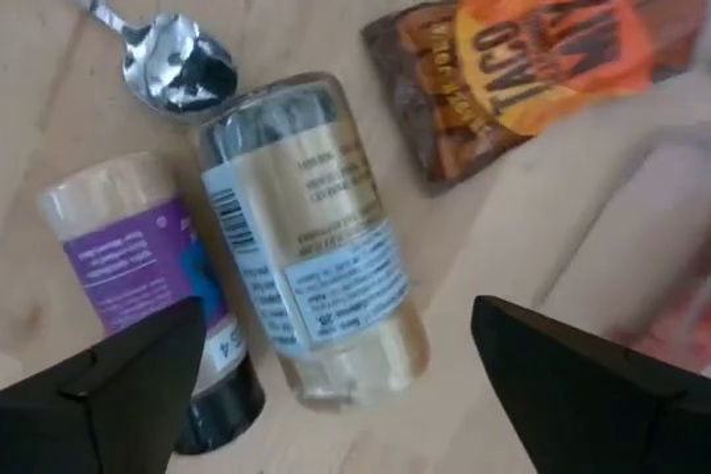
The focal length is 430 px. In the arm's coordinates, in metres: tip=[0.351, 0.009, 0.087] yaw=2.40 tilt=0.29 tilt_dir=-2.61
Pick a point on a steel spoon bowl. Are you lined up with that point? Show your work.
Steel spoon bowl: pixel (179, 69)
Where the gripper would land: (321, 289)
Error right in the picture ≈ -0.050 m
Error up in the picture ≈ 0.078 m
Picture right, in the arm's axes = (cos(yaw), sin(yaw)) = (cos(2.40), sin(2.40)) = (-0.737, 0.675)
Picture up, in the arm's axes = (-sin(yaw), cos(yaw)) = (-0.675, -0.737)
Move = error right × picture right + error up × picture up = -0.050 × (-0.737, 0.675) + 0.078 × (-0.675, -0.737) = (-0.016, -0.091) m
New position = tip + move = (0.351, 0.009) + (-0.016, -0.091) = (0.335, -0.082) m
Length of the move = √((-0.016)² + (-0.091)²) = 0.092 m
Lined up (within 0.02 m)? 0.092 ≥ 0.02, so no
